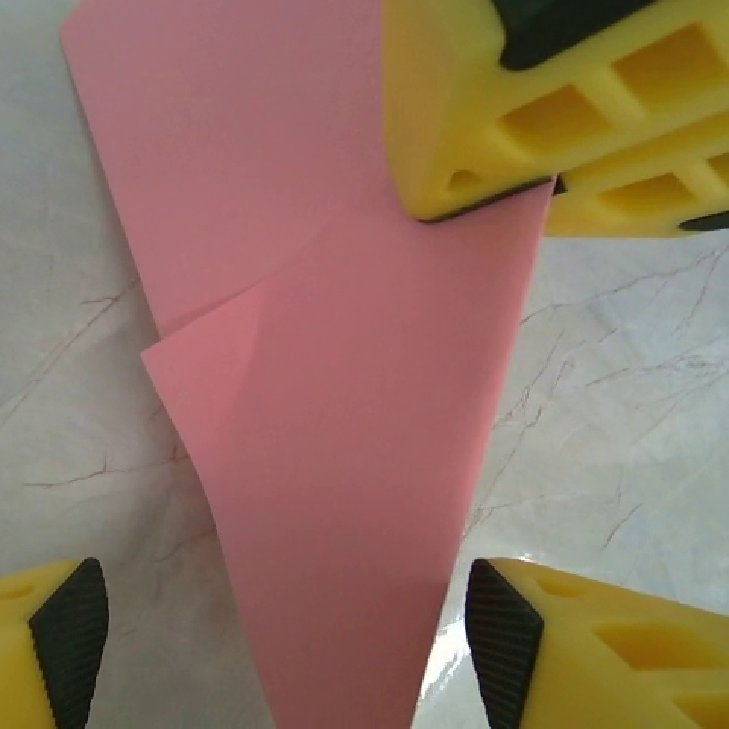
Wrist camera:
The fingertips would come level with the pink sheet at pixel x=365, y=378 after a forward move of 0.018 m.
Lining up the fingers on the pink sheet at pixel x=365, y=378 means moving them 0.013 m to the right and 0.028 m up.
